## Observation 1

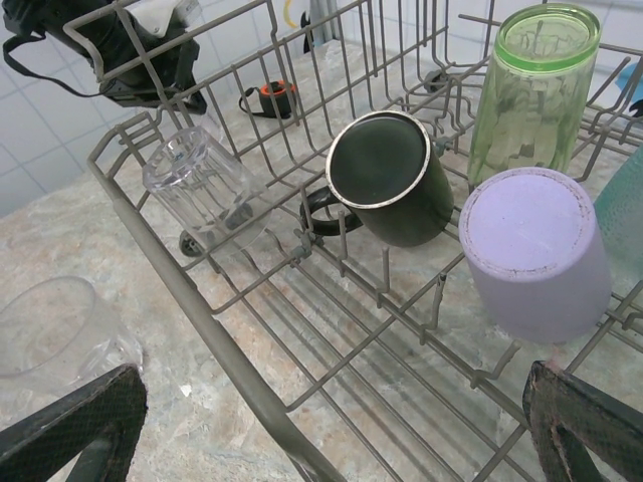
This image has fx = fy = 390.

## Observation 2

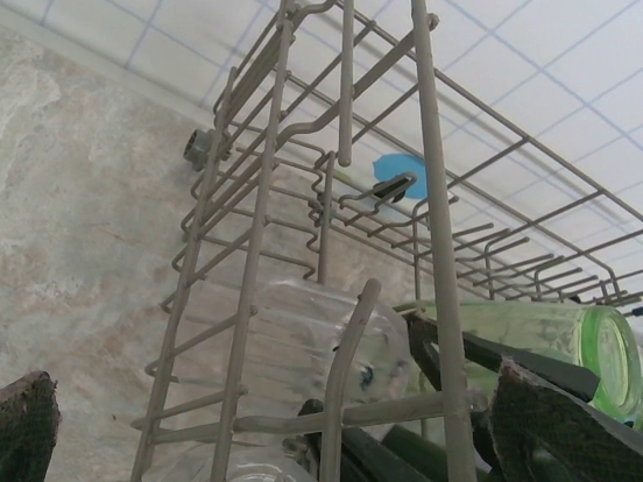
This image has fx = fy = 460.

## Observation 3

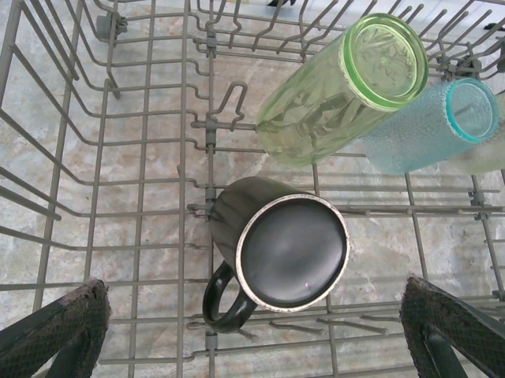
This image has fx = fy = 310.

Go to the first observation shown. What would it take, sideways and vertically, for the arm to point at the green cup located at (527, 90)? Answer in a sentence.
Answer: Centering the claw on the green cup located at (527, 90) means moving it 5.1 in right and 2.0 in up.
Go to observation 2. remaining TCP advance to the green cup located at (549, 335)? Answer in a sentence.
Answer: Looking down the gripper's axis, the fingertips are behind the green cup located at (549, 335) by 5.1 in.
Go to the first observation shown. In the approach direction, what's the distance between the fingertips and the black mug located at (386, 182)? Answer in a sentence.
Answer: The remaining forward travel before the fingers are even with the black mug located at (386, 182) is 7.9 in.
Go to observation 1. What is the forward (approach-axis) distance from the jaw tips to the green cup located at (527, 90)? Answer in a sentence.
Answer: For the fingertips to be even with the green cup located at (527, 90), the arm must advance 8.2 in.
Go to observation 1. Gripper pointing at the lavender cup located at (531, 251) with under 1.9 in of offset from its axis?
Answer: No
